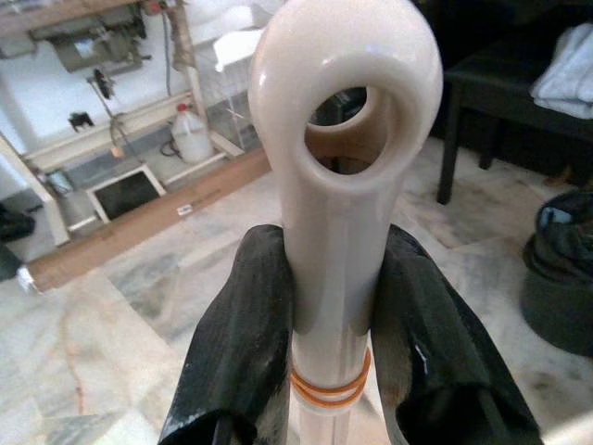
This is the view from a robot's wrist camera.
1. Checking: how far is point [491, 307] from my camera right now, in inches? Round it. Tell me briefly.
In this image, the depth of point [491, 307] is roughly 37 in.
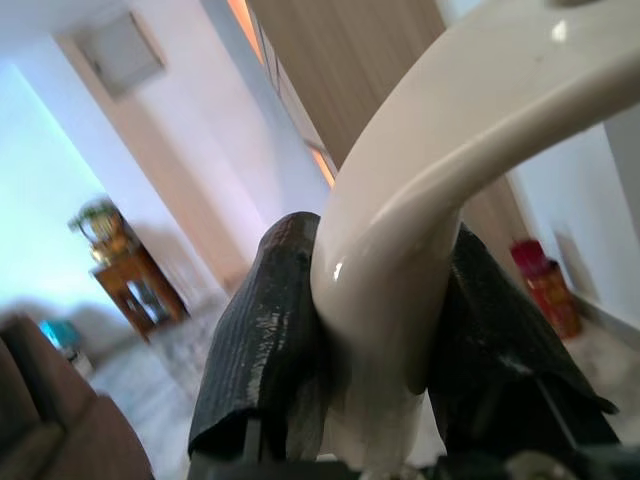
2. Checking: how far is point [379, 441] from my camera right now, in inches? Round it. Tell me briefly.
In this image, the depth of point [379, 441] is roughly 3 in.
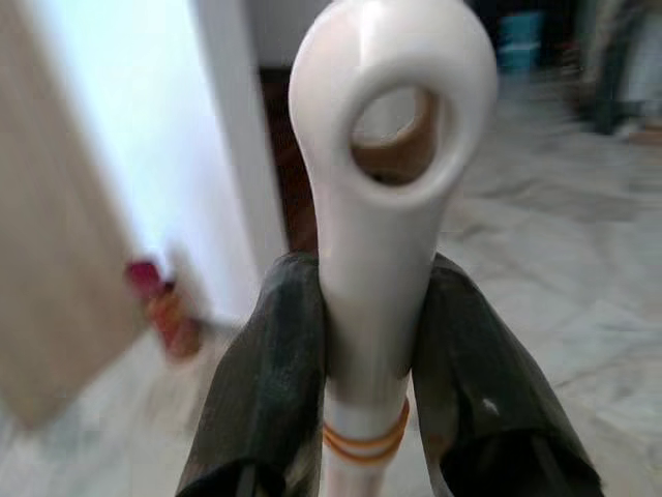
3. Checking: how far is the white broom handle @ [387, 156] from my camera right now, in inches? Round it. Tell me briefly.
In this image, the depth of the white broom handle @ [387, 156] is roughly 3 in.
